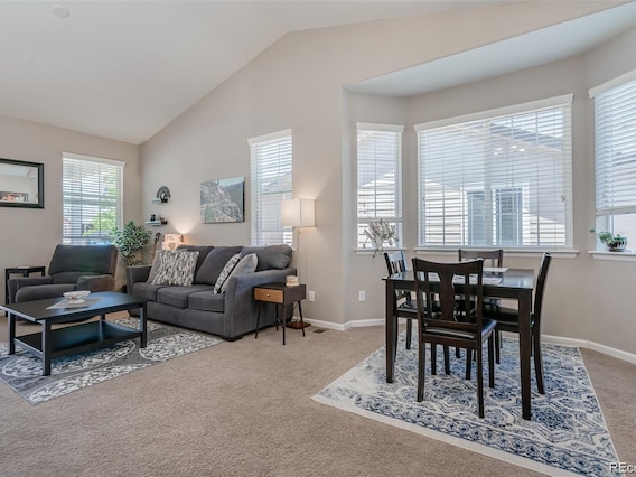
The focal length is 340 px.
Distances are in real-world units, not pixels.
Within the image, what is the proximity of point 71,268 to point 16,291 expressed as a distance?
744mm

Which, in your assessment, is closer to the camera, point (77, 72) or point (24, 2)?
point (24, 2)

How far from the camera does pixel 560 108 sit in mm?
3430

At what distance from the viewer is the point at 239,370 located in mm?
2845

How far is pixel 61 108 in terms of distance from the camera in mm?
4993

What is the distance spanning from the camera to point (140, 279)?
4.80 meters

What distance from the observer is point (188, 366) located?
2921 millimetres

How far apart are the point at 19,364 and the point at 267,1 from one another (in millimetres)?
4274

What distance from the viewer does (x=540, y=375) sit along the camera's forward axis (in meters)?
2.33

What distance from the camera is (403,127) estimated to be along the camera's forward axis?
4.36 meters

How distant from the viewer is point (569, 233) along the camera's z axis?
340 centimetres

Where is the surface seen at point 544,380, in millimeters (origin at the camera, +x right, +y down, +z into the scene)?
(1727, 1078, 2569)

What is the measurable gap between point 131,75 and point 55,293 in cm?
300

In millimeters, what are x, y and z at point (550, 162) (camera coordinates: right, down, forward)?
(2412, -784, 3501)

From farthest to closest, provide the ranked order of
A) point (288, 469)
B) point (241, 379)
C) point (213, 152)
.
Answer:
1. point (213, 152)
2. point (241, 379)
3. point (288, 469)

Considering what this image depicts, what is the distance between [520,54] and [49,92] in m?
5.72

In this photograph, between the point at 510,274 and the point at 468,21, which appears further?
the point at 468,21

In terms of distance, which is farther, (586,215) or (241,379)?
(586,215)

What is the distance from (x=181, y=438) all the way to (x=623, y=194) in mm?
3951

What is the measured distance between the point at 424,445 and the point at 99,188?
6.32 meters

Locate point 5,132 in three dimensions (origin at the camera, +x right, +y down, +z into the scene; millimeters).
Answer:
(-4410, -1492, 4888)

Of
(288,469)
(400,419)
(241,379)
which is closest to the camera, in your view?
(288,469)

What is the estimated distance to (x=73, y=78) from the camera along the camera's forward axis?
4.50 metres
